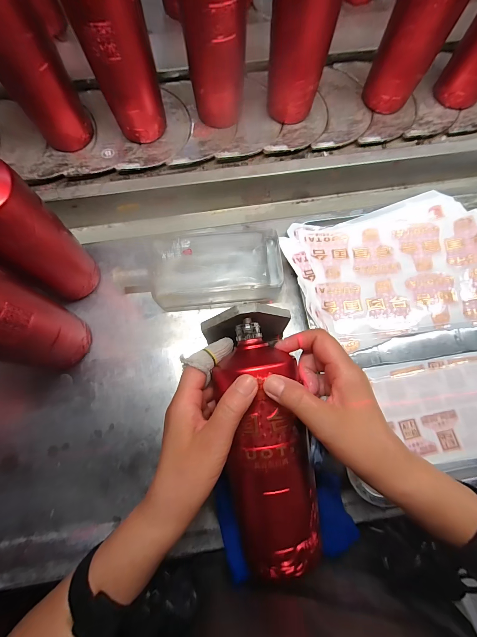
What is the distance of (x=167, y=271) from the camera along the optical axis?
0.367 m

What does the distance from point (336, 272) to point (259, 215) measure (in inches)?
6.70

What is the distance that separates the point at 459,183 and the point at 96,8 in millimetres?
592

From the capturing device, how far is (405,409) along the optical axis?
0.357m

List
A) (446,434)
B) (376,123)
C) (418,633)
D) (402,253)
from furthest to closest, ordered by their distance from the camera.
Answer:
1. (376,123)
2. (402,253)
3. (446,434)
4. (418,633)

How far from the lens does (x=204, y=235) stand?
1.259 ft

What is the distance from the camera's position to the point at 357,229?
0.426 metres

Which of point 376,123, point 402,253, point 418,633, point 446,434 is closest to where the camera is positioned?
point 418,633

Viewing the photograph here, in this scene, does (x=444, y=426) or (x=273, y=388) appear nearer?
(x=273, y=388)

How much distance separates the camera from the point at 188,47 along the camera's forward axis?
37.0 centimetres

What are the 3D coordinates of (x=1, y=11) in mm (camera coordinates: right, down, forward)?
(-256, -331, 300)

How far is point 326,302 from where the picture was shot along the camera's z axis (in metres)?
0.391

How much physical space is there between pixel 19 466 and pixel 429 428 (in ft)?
1.685

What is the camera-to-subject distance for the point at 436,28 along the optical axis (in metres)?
0.362

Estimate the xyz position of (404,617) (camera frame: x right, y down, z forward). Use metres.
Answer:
(0.120, 0.217, 0.202)

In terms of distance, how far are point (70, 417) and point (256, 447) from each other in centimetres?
26.5

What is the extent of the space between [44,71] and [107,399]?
0.423 metres

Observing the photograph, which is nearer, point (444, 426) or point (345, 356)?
point (345, 356)

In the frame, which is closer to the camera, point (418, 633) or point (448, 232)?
point (418, 633)

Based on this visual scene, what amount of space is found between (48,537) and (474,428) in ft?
1.716

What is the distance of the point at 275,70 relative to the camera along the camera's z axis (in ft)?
1.321

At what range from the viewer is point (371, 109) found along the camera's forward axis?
0.467 meters

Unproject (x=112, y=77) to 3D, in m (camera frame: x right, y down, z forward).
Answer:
(-0.162, -0.311, 0.360)
